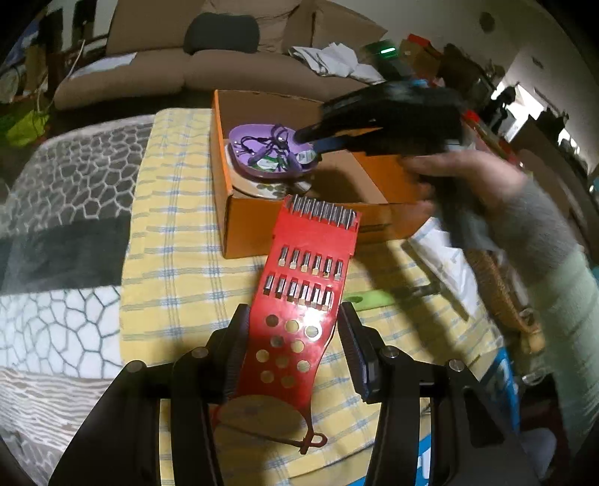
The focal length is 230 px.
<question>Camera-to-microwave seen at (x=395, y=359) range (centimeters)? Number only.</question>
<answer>Microwave not found</answer>
<question>quick q: the yellow checked cloth seen at (x=176, y=268) under 10 centimetres from the cam?</question>
<answer>No</answer>
<question>depth of the red grater
Use centimeters. Number only.</question>
<answer>12.3</answer>
<question>the depth at the box seen at (x=254, y=232) (centimeters)? Number only.</question>
<answer>20.6</answer>
